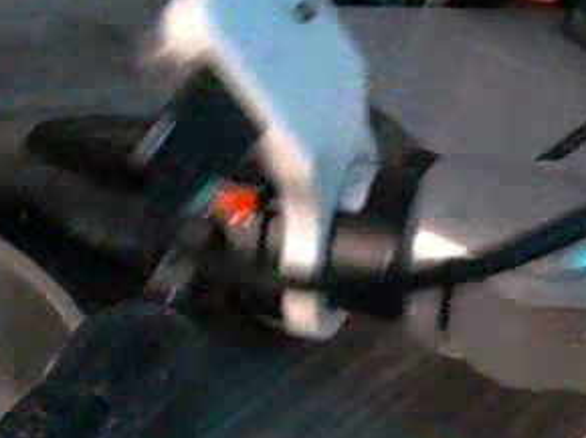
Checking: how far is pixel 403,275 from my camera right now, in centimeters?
22.6 cm
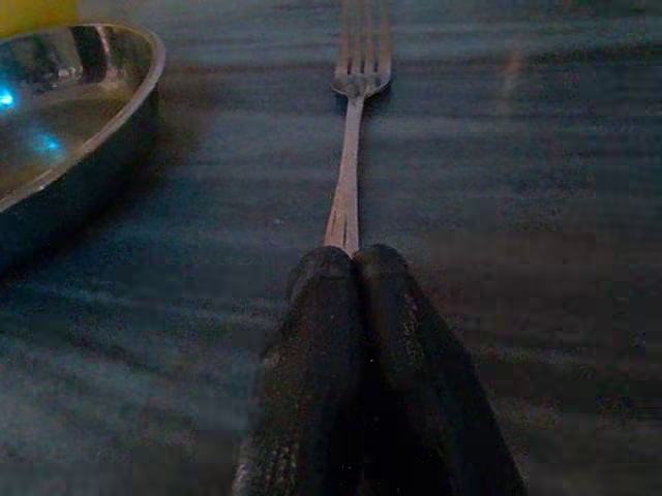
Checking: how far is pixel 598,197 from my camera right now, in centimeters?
11.6 cm
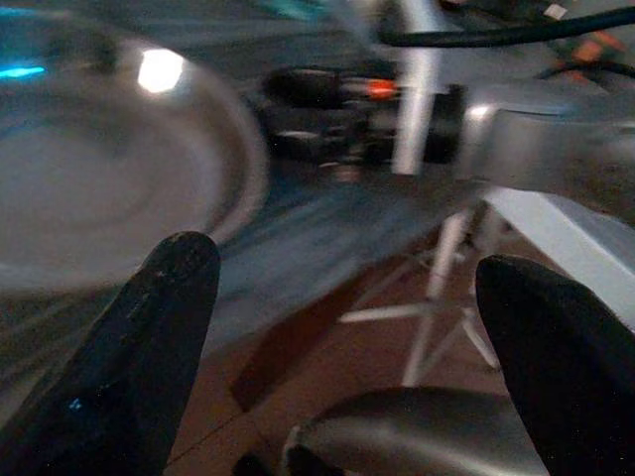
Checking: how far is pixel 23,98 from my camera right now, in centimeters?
18.9 cm
